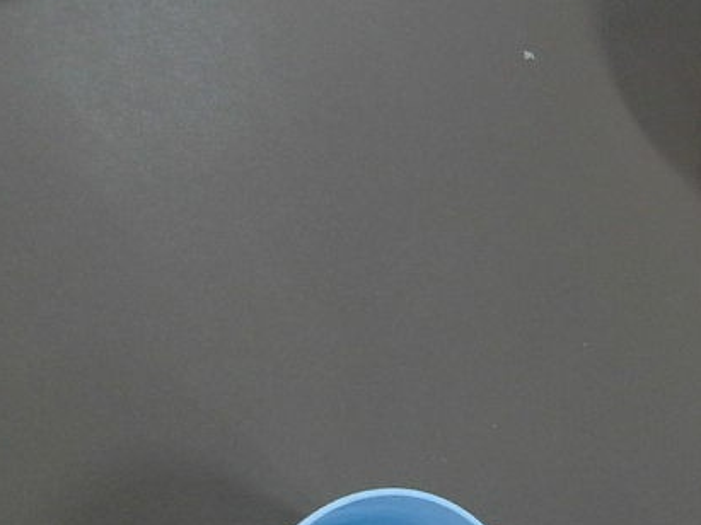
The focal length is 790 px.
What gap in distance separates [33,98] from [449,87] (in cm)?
16.1

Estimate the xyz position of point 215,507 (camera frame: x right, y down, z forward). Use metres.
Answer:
(-0.044, 0.080, 0.260)

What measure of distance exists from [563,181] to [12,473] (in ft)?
0.78

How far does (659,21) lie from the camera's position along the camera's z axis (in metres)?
0.39

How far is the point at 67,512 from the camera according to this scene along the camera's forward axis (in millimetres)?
248

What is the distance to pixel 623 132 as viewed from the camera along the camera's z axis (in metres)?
0.36

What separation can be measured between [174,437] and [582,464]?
0.15 meters

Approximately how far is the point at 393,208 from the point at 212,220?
7.0 cm

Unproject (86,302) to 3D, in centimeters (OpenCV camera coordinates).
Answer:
(-8.7, 1.4, 27.1)

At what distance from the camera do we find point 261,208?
11.75 inches

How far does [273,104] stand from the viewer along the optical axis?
1.031 feet

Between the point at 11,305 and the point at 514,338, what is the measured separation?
0.18m

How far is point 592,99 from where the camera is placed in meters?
0.36

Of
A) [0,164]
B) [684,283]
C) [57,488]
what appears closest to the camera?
[57,488]

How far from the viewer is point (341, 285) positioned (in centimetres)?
29.7

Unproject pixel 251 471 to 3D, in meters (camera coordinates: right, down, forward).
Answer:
(-0.033, 0.070, 0.266)

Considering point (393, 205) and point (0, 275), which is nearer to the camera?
point (0, 275)

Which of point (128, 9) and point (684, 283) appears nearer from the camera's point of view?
point (128, 9)

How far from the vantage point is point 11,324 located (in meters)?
0.26

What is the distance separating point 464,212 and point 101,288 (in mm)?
141

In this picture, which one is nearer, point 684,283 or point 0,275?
point 0,275

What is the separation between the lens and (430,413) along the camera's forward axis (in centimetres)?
29.0

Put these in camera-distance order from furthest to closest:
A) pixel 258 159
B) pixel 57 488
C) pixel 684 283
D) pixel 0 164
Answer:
1. pixel 684 283
2. pixel 258 159
3. pixel 0 164
4. pixel 57 488
